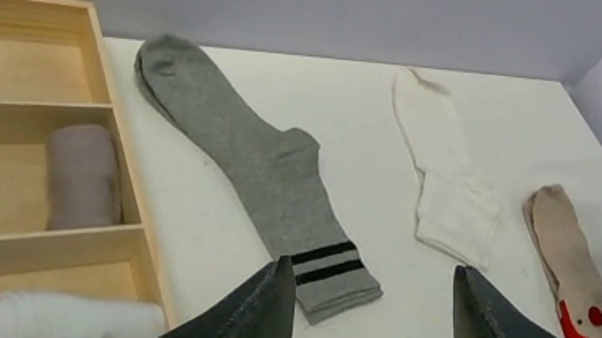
1. How far left or right should I steer the arm to line up with the grey sock at <267, 164>? A rough figure will do.
left by 12 cm
2. Should the TCP slide left or right to align with the greyish roll at <81, 149>?
left
3. What's the along-axis gap between the gripper tips and the grey sock at <267, 164>? A rough figure will do.
about 31 cm
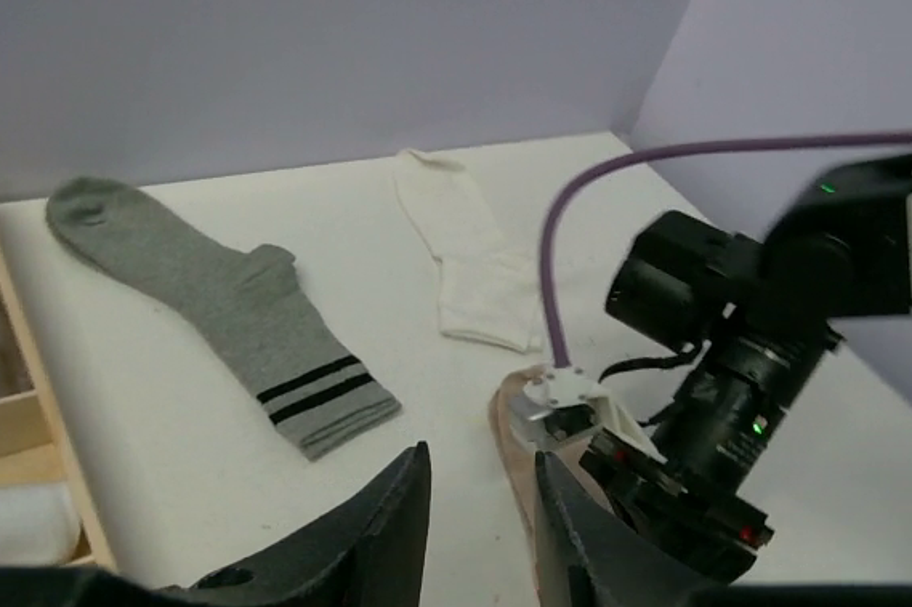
4. How far left or right should I steer the arm to line up with the grey sock at <242, 300>? A rough figure will do.
left by 20 cm
5. Should the TCP slide left or right to align with the wooden tray at <32, 439>?
left
6. What's the along-axis gap between the gripper tips and the wooden tray at <32, 439>? A rough figure will do.
about 12 cm
